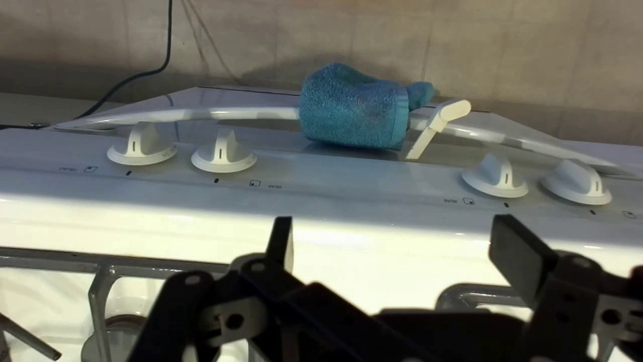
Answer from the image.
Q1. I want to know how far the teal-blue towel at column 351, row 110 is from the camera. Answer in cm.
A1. 38.9 centimetres.

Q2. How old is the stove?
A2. The photo can't tell.

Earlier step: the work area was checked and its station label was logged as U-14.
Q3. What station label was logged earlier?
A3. Station label U-14

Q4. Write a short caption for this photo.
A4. A black gripper hovers over a white stove with control knobs and a blue cloth wrapped around its handle.

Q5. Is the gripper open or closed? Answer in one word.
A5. Open

